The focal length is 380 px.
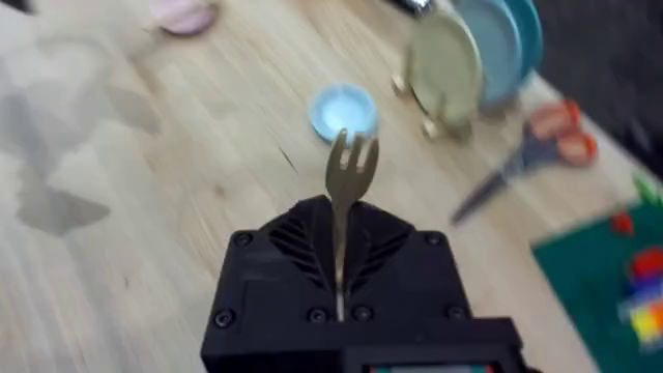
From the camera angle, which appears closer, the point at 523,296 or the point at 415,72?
the point at 523,296

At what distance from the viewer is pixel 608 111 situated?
1432mm

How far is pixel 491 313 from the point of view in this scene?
37.0cm

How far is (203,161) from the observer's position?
44.1 centimetres

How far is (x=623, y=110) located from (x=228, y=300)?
68.95 inches

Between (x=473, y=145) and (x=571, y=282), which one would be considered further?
(x=473, y=145)

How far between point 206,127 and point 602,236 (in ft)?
1.491

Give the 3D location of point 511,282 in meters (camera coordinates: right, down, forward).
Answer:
(0.176, 0.102, 0.381)

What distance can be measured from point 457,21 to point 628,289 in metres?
0.311

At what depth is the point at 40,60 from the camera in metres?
0.500

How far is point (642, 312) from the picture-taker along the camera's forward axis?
12.02 inches

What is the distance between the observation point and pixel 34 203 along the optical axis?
0.426 meters

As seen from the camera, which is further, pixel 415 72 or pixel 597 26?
pixel 597 26

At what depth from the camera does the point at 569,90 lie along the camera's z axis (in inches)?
57.79

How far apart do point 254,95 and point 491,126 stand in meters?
0.290

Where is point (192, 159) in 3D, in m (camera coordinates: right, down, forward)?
(-0.168, -0.026, 0.442)

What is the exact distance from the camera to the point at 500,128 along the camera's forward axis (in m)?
0.446

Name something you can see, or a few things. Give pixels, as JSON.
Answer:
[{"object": "wooden fork", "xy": [346, 197]}]
